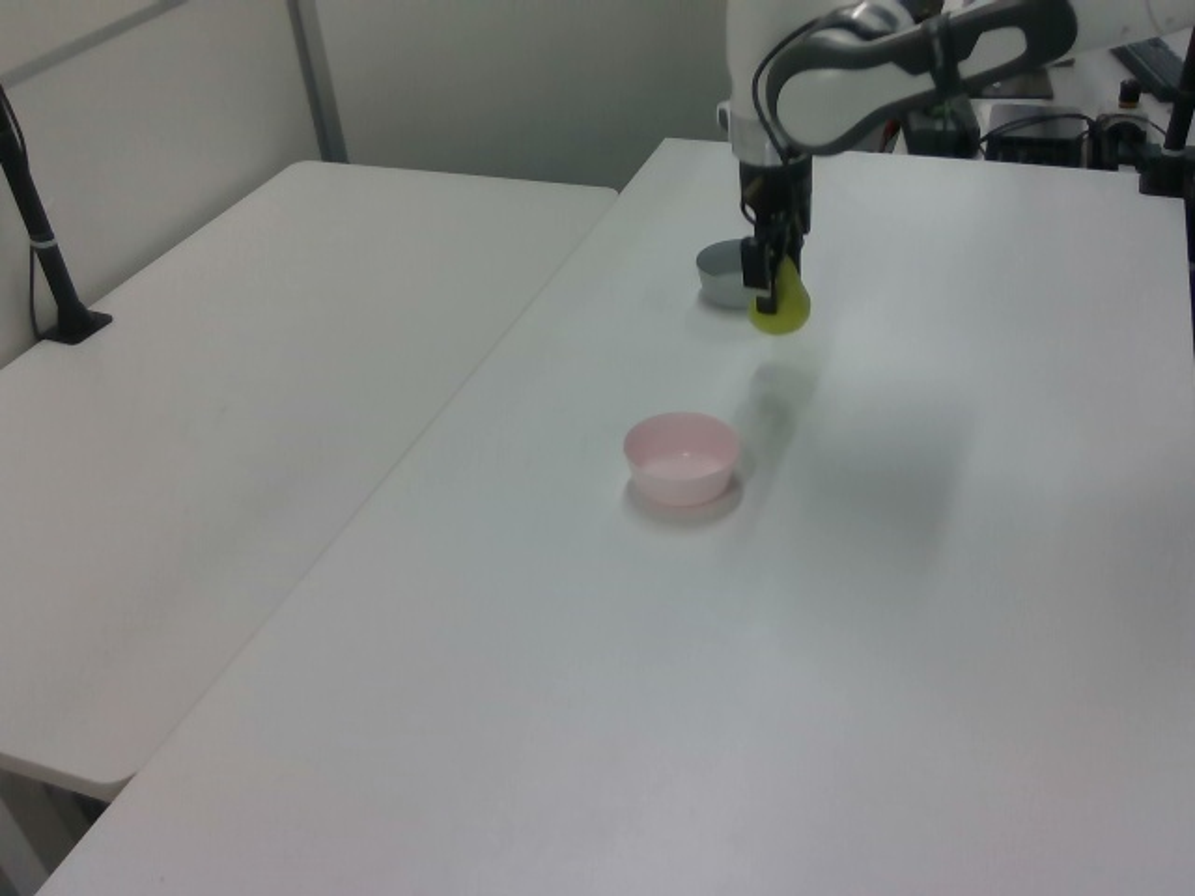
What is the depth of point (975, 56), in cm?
91.1
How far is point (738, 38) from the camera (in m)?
1.069
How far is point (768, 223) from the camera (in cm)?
118.0
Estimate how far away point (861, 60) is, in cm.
94.8
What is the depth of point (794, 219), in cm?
121.6
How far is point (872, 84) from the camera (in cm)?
95.2
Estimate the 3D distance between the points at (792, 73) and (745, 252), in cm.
23.5
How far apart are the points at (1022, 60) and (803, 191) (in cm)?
29.6
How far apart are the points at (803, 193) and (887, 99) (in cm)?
21.7
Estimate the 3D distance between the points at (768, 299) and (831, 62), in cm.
31.7
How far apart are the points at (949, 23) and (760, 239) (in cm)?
30.8
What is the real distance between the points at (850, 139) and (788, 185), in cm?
16.2
